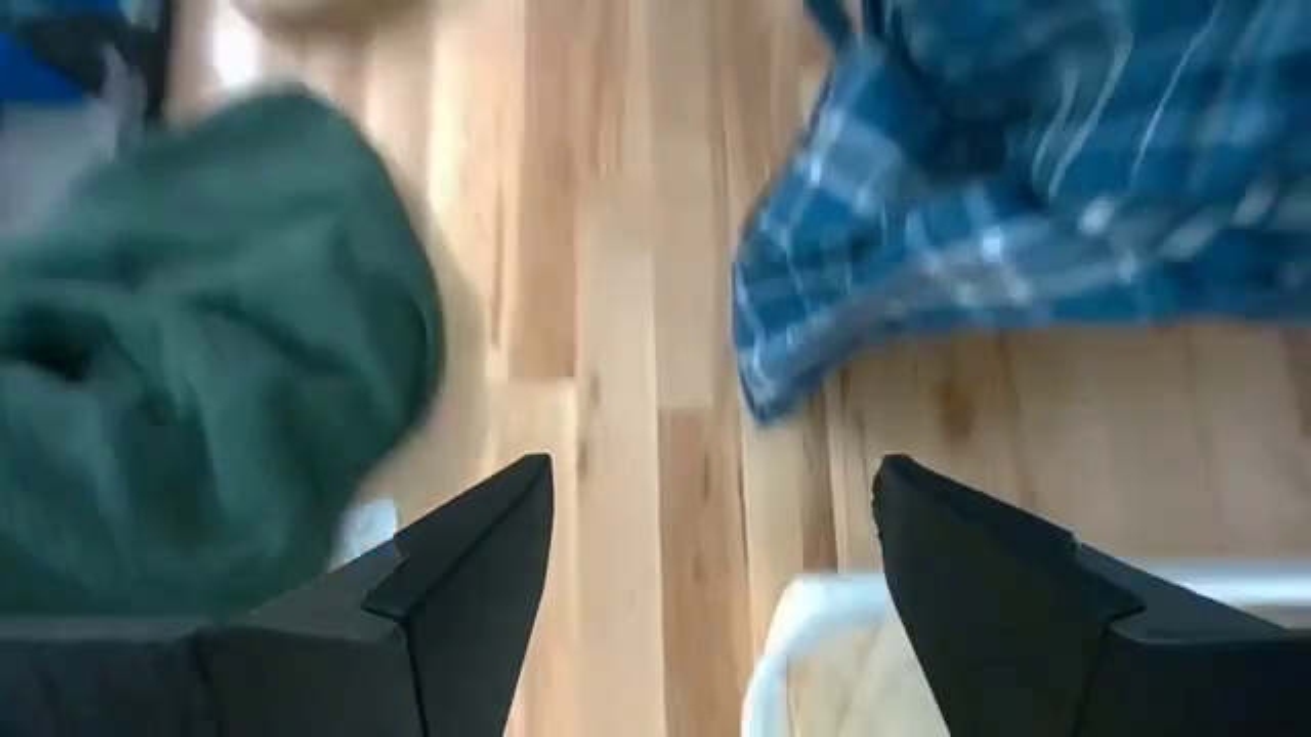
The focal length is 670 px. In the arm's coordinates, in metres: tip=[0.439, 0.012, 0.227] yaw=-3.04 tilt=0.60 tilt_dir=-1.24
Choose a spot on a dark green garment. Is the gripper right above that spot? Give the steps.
Dark green garment: pixel (220, 320)
Spot straight below the gripper: (756, 520)
Gap right in the image ≈ -0.278 m
Gap up in the image ≈ 0.104 m
Image right, in the arm's axes = (cos(yaw), sin(yaw)) = (cos(-3.04), sin(-3.04)) = (-0.995, -0.101)
Image up, in the arm's axes = (-sin(yaw), cos(yaw)) = (0.101, -0.995)
Move = gap right × image right + gap up × image up = -0.278 × (-0.995, -0.101) + 0.104 × (0.101, -0.995) = (0.287, -0.075) m
Goal = tip + move = (0.439, 0.012) + (0.287, -0.075) = (0.726, -0.063) m
Length of the move = √(0.287² + (-0.075)²) = 0.297 m
Lined up (within 0.02 m)? 0.297 ≥ 0.02, so no
